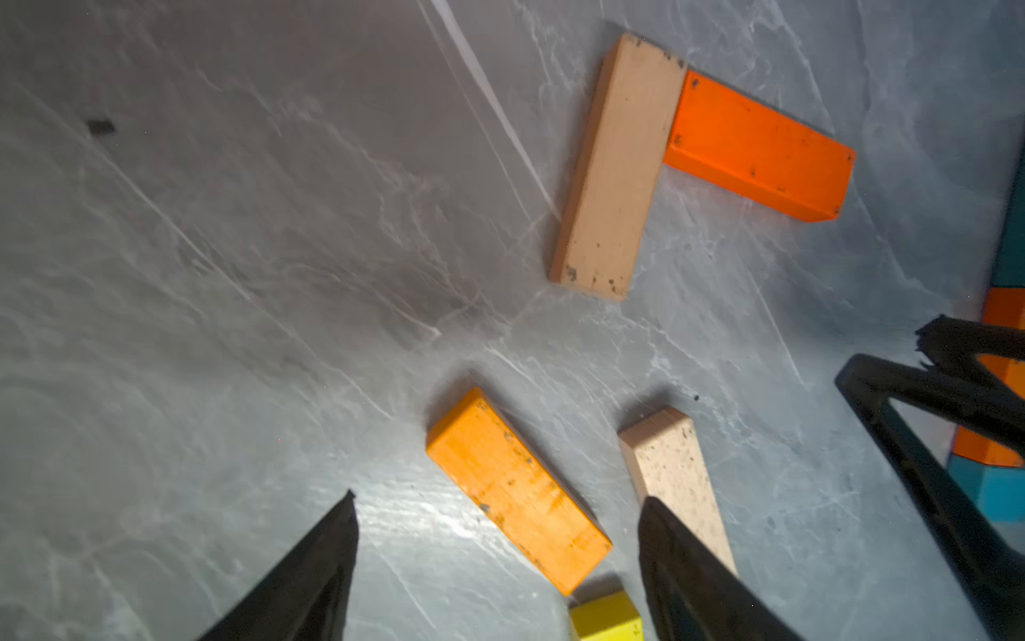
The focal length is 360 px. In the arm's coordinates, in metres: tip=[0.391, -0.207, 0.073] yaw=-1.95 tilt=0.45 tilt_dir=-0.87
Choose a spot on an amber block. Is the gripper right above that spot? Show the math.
Amber block: pixel (515, 487)
Spot straight below the gripper: (477, 450)
Error right in the image ≈ 0.015 m
Error up in the image ≈ -0.016 m
Image right, in the arm's axes = (cos(yaw), sin(yaw)) = (cos(-1.95), sin(-1.95)) = (-0.370, -0.929)
Image up, in the arm's axes = (-sin(yaw), cos(yaw)) = (0.929, -0.370)
Move = error right * image right + error up * image up = 0.015 * (-0.370, -0.929) + (-0.016) * (0.929, -0.370) = (-0.020, -0.008) m
Goal = tip + move = (0.391, -0.207) + (-0.020, -0.008) = (0.371, -0.215) m
Length of the move = sqrt((-0.020)^2 + (-0.008)^2) = 0.022 m
Lined up (within 0.02 m)? 0.022 >= 0.02, so no
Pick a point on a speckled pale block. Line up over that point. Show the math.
Speckled pale block: pixel (673, 478)
Spot straight below the gripper: (477, 450)
Error right in the image ≈ 0.084 m
Error up in the image ≈ -0.018 m
Image right, in the arm's axes = (cos(yaw), sin(yaw)) = (cos(-1.95), sin(-1.95)) = (-0.370, -0.929)
Image up, in the arm's axes = (-sin(yaw), cos(yaw)) = (0.929, -0.370)
Move = error right * image right + error up * image up = 0.084 * (-0.370, -0.929) + (-0.018) * (0.929, -0.370) = (-0.048, -0.071) m
Goal = tip + move = (0.391, -0.207) + (-0.048, -0.071) = (0.343, -0.278) m
Length of the move = sqrt((-0.048)^2 + (-0.071)^2) = 0.086 m
Lined up to begin with (within 0.02 m)? 0.086 >= 0.02, so no
